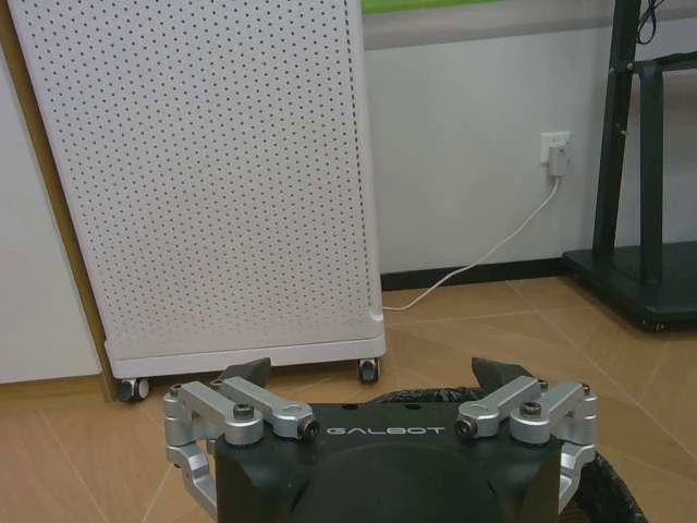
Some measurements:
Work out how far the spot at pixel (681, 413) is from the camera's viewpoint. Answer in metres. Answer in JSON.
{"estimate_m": 0.711}
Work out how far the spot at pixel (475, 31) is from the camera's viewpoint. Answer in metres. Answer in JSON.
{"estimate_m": 1.120}
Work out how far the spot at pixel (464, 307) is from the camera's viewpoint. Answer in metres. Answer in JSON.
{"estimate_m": 1.182}
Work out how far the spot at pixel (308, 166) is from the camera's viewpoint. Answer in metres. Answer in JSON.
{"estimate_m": 0.742}
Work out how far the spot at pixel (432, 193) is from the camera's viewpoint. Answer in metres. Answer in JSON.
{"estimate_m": 1.254}
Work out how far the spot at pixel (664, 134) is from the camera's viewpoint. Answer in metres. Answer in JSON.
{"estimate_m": 1.214}
